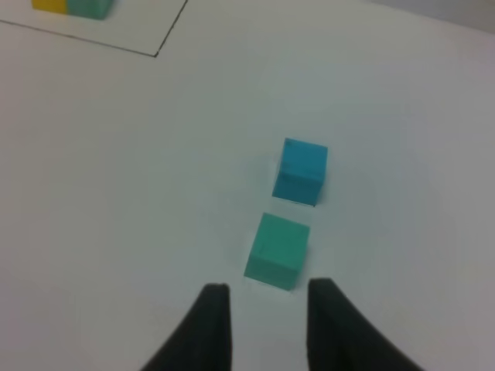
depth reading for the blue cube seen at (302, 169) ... 40.7 cm
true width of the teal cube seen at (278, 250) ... 4.2 cm
